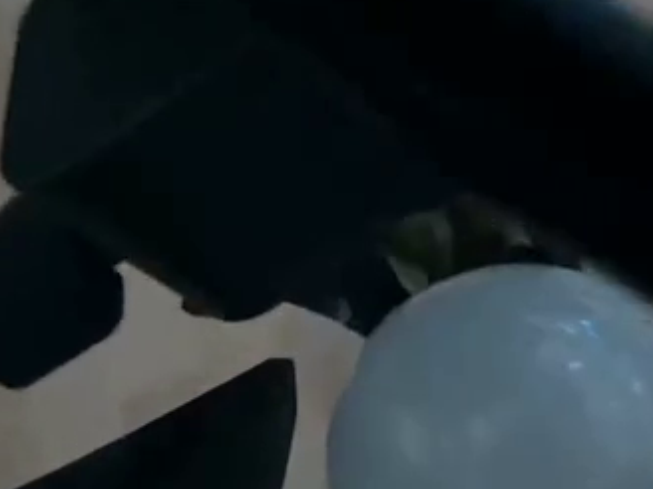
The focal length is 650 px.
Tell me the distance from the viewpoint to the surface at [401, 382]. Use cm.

8.9 centimetres

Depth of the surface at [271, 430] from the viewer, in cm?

9.6 centimetres

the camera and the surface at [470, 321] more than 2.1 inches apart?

Yes

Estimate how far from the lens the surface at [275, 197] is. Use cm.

7.6 centimetres

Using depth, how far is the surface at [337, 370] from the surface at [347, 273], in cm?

14.4 centimetres

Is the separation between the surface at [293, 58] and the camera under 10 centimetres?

Yes

